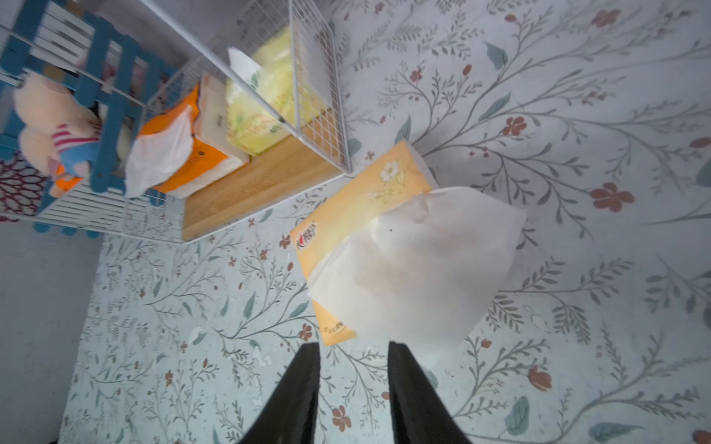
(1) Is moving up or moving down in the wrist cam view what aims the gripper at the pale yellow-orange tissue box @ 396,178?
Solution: Up
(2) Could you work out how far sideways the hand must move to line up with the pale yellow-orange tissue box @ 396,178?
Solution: Right: 0.029 m
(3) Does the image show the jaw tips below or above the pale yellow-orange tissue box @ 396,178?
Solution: Below
